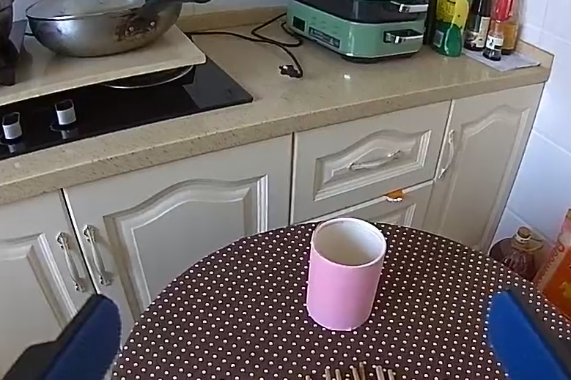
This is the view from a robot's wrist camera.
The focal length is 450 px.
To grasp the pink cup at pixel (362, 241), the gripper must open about 7.6 centimeters.
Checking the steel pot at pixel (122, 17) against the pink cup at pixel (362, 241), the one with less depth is the pink cup.
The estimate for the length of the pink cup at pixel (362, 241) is 13.1 centimeters.
